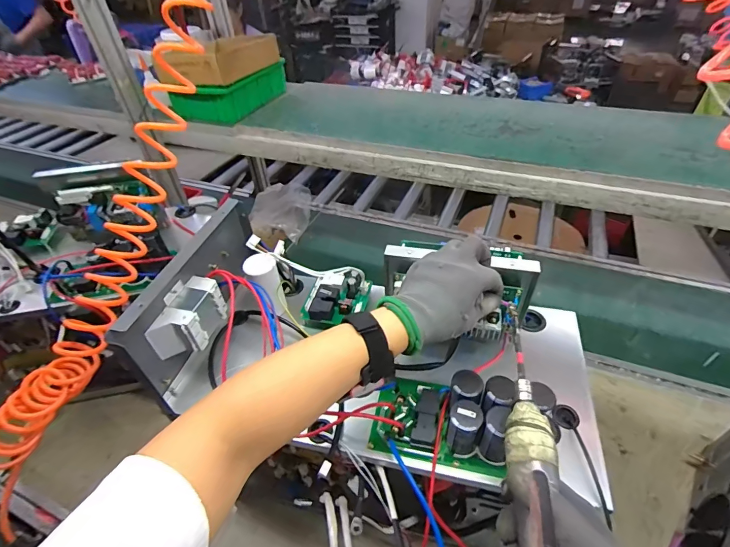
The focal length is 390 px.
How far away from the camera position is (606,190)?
0.60 m

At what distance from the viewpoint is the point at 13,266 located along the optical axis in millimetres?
646

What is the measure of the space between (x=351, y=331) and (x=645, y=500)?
23.95 inches

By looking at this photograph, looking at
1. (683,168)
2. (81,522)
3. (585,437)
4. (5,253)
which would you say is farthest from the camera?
(5,253)

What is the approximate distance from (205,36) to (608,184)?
38.24 inches

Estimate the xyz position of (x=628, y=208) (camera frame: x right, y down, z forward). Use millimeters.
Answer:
(404, -99, 600)

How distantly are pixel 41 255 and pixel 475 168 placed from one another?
2.515 ft

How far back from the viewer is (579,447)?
0.42 m

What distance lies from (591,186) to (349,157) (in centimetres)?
41.5

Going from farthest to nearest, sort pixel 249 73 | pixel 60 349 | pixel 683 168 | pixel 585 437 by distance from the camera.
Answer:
1. pixel 249 73
2. pixel 683 168
3. pixel 60 349
4. pixel 585 437

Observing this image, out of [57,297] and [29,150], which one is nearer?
[57,297]

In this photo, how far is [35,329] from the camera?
0.71 metres

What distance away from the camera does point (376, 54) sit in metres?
2.04

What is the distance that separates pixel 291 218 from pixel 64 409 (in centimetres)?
66.3

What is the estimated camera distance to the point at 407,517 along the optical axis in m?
0.54

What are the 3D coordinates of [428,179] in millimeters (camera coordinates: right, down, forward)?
(115, -169, 705)

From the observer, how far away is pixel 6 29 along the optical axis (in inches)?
75.70

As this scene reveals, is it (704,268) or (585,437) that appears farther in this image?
(704,268)

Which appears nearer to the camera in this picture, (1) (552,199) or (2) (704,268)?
(1) (552,199)

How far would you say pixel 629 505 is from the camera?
0.61 m

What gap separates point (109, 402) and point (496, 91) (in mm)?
1831

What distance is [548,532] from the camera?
0.28 metres

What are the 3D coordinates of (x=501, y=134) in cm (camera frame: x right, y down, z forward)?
(24.8, -25.1, 71.0)
